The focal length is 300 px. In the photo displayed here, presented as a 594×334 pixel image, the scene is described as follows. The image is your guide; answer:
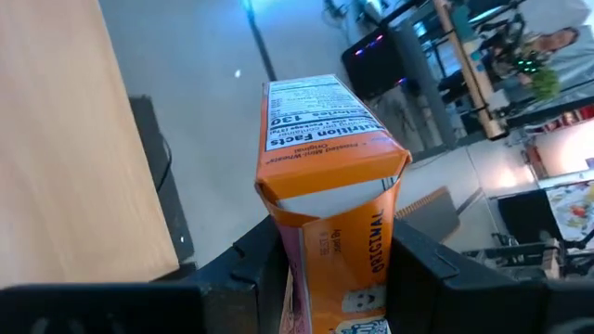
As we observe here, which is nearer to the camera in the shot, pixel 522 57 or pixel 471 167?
pixel 522 57

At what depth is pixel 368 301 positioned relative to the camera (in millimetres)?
80

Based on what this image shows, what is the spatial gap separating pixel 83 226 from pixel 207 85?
59.17 inches

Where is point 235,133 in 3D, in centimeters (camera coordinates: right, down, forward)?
(-37.2, -18.6, 165.5)

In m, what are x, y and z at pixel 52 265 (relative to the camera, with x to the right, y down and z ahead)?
(-0.187, 0.074, 0.222)

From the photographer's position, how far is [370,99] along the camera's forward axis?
2770mm

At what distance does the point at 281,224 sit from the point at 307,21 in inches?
108.96

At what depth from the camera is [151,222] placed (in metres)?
0.278

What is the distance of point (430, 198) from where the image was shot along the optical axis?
313.2 cm

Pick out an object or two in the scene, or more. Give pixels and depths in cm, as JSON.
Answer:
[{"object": "orange box", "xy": [329, 195], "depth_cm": 6.6}]

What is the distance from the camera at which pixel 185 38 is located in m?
1.616

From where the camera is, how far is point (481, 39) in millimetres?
2582

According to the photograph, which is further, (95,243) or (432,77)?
(432,77)

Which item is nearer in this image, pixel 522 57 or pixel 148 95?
pixel 148 95

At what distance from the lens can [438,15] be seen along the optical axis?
100.17 inches

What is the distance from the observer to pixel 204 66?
164.7 centimetres

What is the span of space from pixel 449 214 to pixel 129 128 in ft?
11.792

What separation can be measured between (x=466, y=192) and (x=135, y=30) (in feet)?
13.109
